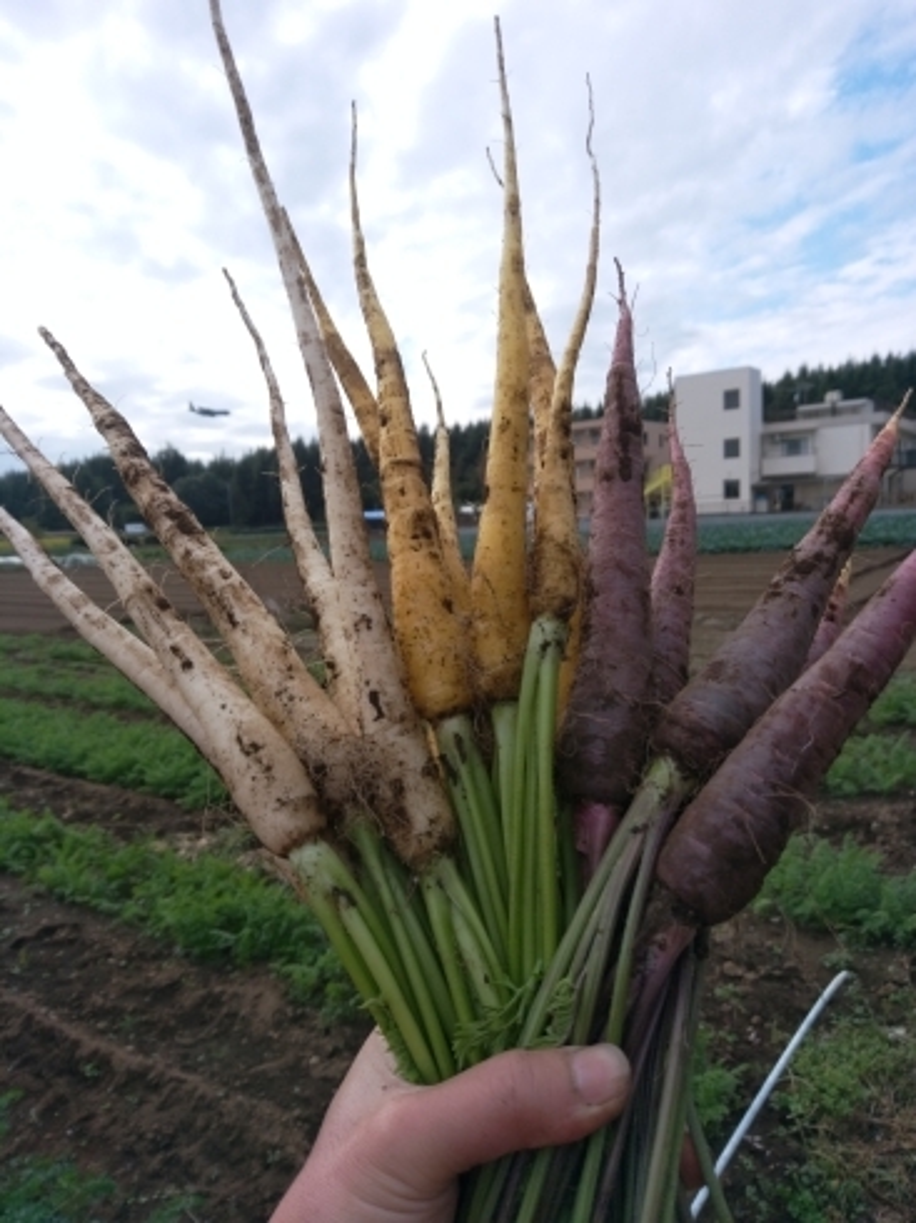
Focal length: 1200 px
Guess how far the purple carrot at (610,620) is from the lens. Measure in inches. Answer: 14.1in
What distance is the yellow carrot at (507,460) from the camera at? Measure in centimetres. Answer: 37.7cm
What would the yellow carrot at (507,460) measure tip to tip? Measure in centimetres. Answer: 21.0cm
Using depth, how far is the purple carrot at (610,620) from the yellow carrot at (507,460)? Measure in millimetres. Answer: 61mm
